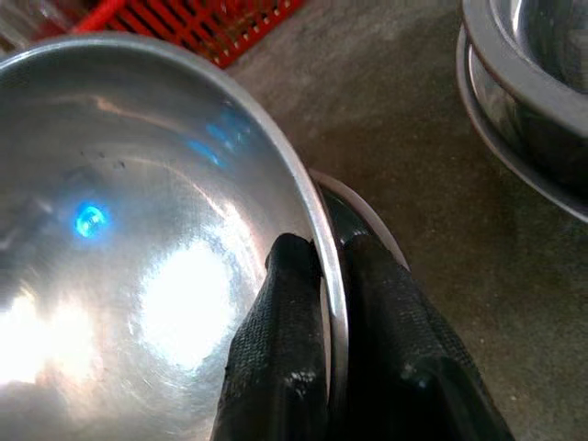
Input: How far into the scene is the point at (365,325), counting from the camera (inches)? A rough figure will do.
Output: 3
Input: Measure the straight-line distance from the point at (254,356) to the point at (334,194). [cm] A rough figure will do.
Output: 8
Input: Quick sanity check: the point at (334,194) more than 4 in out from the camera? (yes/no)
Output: Yes
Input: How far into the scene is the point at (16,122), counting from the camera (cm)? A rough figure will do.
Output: 13
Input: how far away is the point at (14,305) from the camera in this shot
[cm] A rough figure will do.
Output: 14
